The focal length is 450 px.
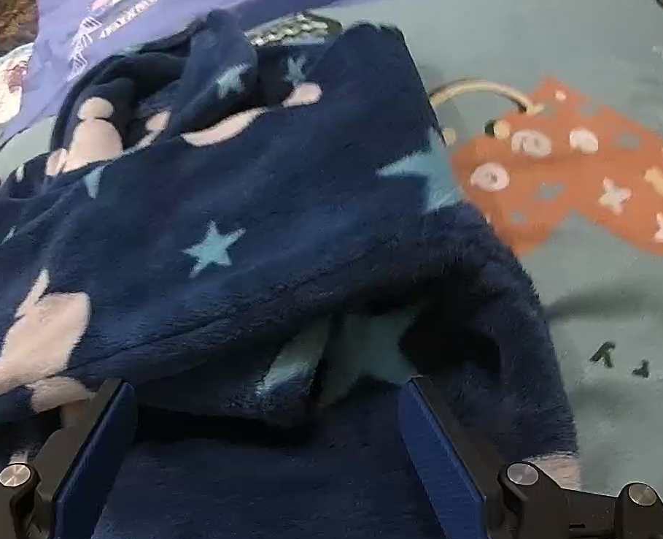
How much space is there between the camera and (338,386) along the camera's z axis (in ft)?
0.470

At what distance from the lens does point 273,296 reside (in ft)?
0.472

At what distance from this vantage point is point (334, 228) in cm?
15.4

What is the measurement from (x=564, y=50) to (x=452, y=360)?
0.246 metres

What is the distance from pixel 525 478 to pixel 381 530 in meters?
0.053

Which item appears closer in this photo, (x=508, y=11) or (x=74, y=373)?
(x=74, y=373)

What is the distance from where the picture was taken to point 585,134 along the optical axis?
198 millimetres

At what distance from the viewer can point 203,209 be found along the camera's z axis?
0.594 feet

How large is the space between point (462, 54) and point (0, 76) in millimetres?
1150

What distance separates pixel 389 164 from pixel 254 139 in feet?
0.223

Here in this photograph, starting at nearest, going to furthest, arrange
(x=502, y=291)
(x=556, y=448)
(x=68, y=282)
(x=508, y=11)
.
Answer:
(x=556, y=448) → (x=502, y=291) → (x=68, y=282) → (x=508, y=11)

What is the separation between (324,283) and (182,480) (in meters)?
0.083

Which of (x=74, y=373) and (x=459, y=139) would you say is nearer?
(x=74, y=373)

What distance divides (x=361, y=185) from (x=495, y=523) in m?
0.125

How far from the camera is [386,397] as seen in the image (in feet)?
0.451

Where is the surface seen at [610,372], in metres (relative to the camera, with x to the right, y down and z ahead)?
(0.096, 0.034, 0.129)

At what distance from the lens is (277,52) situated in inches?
10.78

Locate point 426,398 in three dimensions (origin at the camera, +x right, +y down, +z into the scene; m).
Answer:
(0.023, 0.031, 0.105)

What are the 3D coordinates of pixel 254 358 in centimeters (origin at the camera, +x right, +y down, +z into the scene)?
(-2.4, 2.9, 14.2)

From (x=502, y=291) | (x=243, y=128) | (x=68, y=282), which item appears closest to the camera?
(x=502, y=291)

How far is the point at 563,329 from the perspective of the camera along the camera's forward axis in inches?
5.64

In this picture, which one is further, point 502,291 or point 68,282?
point 68,282

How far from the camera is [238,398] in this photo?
0.458 feet
